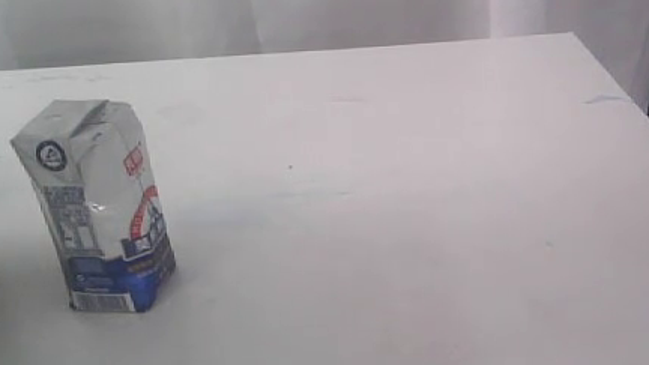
The overall length of the carton works out to 113 mm.
The depth at the carton is 364 mm.
